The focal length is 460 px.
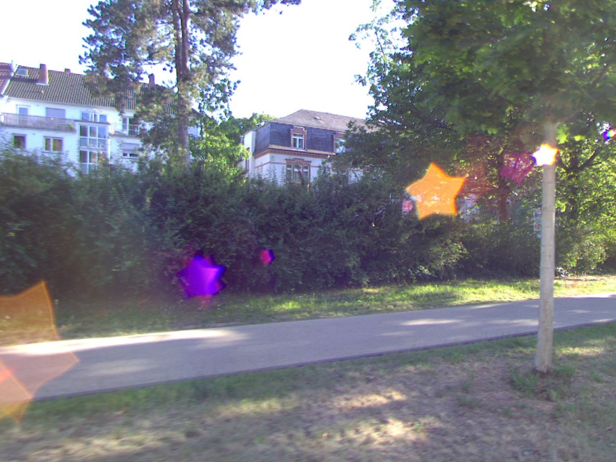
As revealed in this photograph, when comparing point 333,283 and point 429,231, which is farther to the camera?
point 429,231

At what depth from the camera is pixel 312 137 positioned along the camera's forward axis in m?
54.3

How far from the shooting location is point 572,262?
12.2 m

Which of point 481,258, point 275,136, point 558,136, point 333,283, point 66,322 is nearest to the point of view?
point 558,136

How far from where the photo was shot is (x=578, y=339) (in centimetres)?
647

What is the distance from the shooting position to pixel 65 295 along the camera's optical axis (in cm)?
702

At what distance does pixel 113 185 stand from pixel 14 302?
217 cm

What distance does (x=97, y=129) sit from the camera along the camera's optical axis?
149ft

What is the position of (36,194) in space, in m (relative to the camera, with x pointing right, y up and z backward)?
(-4.32, 0.56, -7.63)

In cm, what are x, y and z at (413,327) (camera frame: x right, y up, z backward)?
(173, -151, -745)

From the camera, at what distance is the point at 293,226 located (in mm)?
8784

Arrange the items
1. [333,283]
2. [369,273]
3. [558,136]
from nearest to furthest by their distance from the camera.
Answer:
[558,136]
[333,283]
[369,273]

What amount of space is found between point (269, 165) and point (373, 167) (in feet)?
131

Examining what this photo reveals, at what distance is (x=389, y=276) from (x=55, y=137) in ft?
143

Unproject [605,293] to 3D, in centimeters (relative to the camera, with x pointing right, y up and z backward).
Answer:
(725, -147, -1075)

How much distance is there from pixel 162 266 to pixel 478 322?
5159 mm

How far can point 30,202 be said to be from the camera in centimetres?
720

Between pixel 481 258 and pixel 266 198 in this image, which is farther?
pixel 481 258

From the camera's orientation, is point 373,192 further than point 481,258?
No

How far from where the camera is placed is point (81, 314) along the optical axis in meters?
7.59

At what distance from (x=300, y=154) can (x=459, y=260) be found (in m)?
43.2

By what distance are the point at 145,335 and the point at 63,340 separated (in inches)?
41.8

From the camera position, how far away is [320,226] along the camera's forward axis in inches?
370
